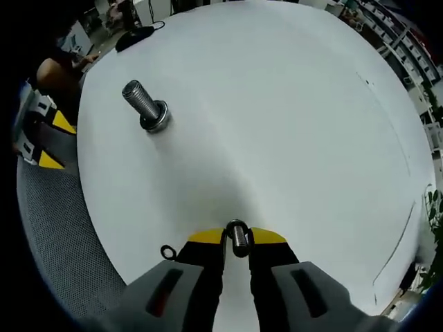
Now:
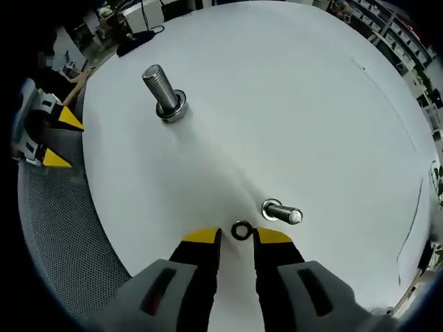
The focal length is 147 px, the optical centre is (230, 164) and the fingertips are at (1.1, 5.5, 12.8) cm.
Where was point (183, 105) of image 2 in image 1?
[164, 117]
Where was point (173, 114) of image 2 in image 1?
[155, 126]
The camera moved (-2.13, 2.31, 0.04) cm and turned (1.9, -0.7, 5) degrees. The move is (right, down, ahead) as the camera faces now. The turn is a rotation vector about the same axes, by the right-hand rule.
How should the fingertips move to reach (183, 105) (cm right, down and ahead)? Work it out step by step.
In image 1: (164, 117)
Lens distortion: significant, but it mostly cancels in the depth
With the camera's turn undone = (164, 117) rotated by (-1.9, 0.7, -5) degrees = (163, 128)
Shift in y = 128 - 105 = 23 px
Pixels from centre = 128 - 164 = -36 px
Depth = (focal length * move down - pixels from centre * move ahead) / shift = (147 * 2.31 - (-36) * 0.04) / 23 = (339.57 - (-1.44)) / 23 = 341.01 / 23 = 14.8 cm
Right of the camera: about -5.3 cm
Down from the camera: about -6.6 cm
From the fingertips = (right, down, depth) - fingertips = (-5.3, -6.6, 14.8) - (1.1, 5.5, 12.8) = (-6.4, -12.1, 2.0) cm
Between the fingers? no
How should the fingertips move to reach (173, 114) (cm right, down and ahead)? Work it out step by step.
In image 1: (155, 126)
Lens distortion: significant, but it mostly cancels in the depth
With the camera's turn undone = (155, 126) rotated by (-1.9, 0.7, -5) degrees = (155, 138)
Shift in y = 138 - 114 = 24 px
Pixels from centre = 138 - 164 = -26 px
Depth = (focal length * move down - pixels from centre * move ahead) / shift = (147 * 2.31 - (-26) * 0.04) / 24 = (339.57 - (-1.04)) / 24 = 340.61 / 24 = 14.2 cm
Right of the camera: about -6.1 cm
Down from the camera: about -5.4 cm
From the fingertips = (right, down, depth) - fingertips = (-6.1, -5.4, 14.2) - (1.1, 5.5, 12.8) = (-7.2, -10.9, 1.4) cm
Between the fingers? no
